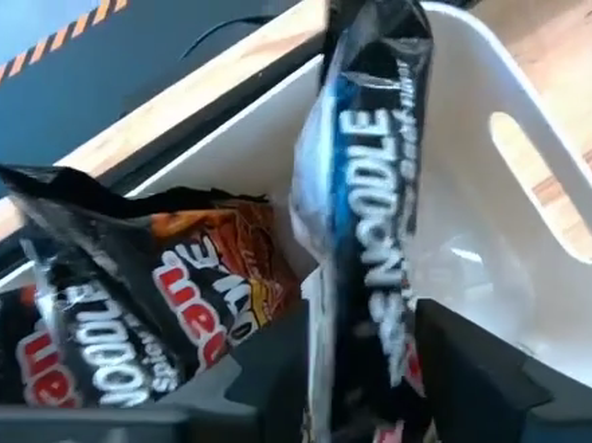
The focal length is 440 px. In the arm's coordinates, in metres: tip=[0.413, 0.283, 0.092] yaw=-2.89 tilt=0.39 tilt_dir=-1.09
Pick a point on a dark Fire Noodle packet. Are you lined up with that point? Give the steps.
Dark Fire Noodle packet: at (359, 202)
Where the gripper would land: (369, 321)
Offset right in the image ≈ -0.001 m
Offset up in the image ≈ 0.027 m
Image right, in the arm's axes = (cos(yaw), sin(yaw)) = (cos(-2.89), sin(-2.89)) = (-0.969, -0.249)
Image up, in the arm's axes = (-sin(yaw), cos(yaw)) = (0.249, -0.969)
Move = offset right × image right + offset up × image up = -0.001 × (-0.969, -0.249) + 0.027 × (0.249, -0.969) = (0.008, -0.026) m
Goal = tip + move = (0.413, 0.283) + (0.008, -0.026) = (0.421, 0.257) m
Length of the move = √(0.008² + (-0.026)²) = 0.027 m
Lined up (within 0.02 m)? 0.027 ≥ 0.02, so no
